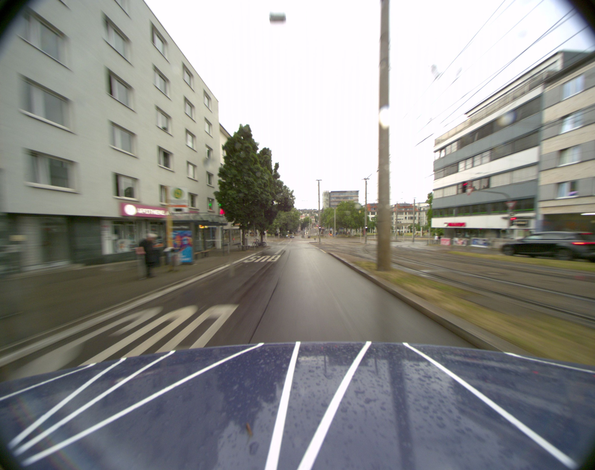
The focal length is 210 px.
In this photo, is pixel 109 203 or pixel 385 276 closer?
pixel 385 276

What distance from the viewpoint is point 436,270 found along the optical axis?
9.10 meters

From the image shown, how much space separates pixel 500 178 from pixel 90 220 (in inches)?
1404

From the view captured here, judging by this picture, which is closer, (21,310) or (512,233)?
(21,310)

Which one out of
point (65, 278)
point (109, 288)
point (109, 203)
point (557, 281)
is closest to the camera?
point (109, 288)

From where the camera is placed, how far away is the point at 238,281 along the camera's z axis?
311 inches

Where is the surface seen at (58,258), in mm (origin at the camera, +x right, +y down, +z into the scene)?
(-11149, 991, 9707)

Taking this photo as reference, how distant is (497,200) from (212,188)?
1246 inches

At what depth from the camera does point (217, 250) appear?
23068 millimetres

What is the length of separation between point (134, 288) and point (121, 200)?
8.07 metres

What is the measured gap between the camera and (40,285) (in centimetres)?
701

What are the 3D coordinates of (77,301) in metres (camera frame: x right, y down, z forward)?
(-5.43, 1.58, 5.14)

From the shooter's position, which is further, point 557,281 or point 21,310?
point 557,281

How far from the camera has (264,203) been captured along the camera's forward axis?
19866mm

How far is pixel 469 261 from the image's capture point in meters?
11.9

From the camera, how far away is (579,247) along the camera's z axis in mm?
10439

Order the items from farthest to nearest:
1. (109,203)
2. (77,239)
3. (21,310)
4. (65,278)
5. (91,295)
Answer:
(109,203) → (77,239) → (65,278) → (91,295) → (21,310)

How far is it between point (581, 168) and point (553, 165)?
1992 mm

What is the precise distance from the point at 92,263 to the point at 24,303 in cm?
641

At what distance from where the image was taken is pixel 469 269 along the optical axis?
30.2ft

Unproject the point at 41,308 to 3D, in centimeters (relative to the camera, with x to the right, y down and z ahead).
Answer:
(-575, 159, 467)

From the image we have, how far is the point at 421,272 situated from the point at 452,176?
29430 millimetres

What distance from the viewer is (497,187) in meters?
23.5
